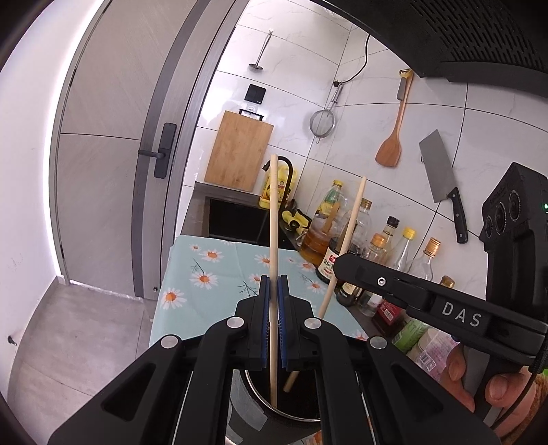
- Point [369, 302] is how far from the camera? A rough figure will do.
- ~48 centimetres.
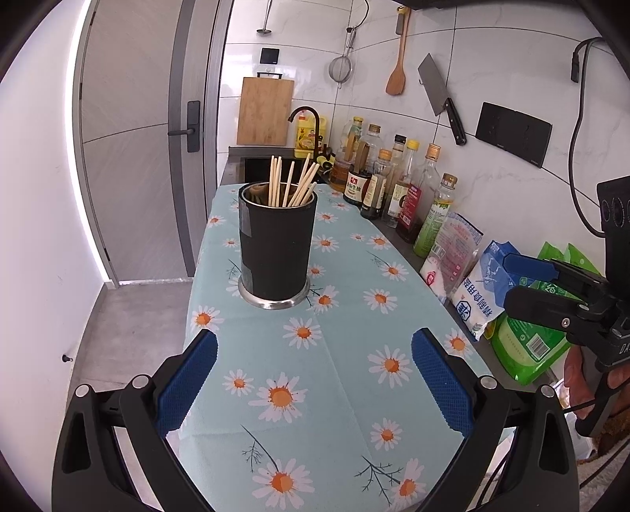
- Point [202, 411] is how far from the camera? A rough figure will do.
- ~22 centimetres.
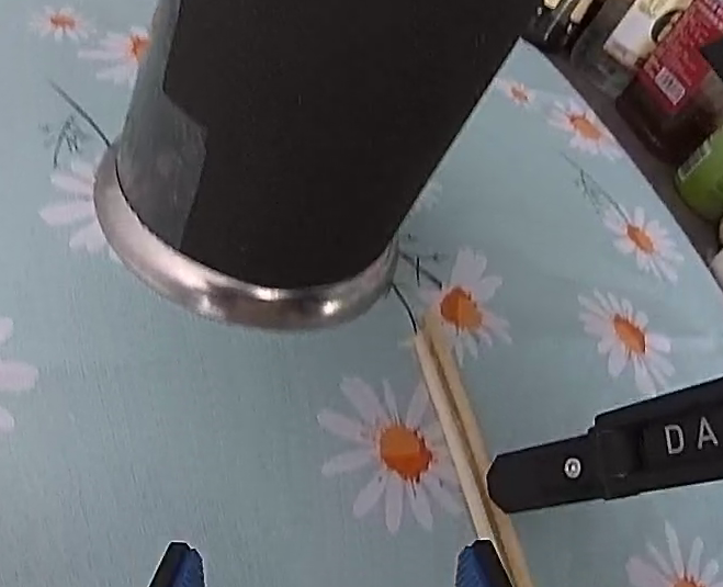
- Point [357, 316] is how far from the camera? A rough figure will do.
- ~24 centimetres.
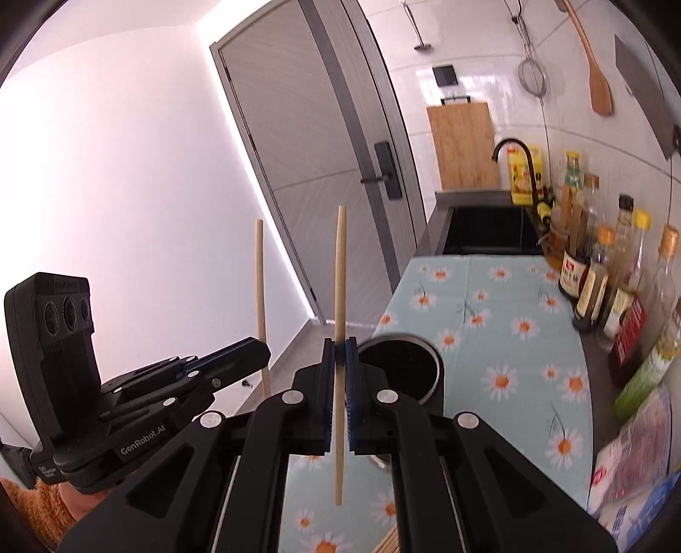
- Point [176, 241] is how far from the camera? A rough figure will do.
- ~113 centimetres.
